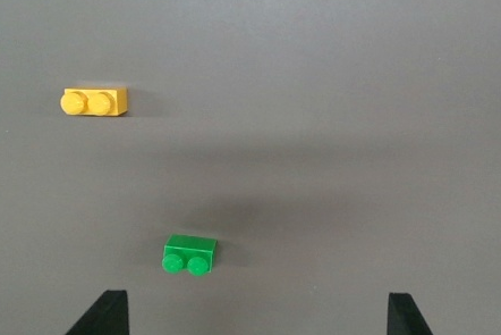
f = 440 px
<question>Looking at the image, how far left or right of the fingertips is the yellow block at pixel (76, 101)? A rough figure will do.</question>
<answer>left by 24 cm</answer>
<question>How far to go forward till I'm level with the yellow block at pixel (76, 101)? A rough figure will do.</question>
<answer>36 cm</answer>
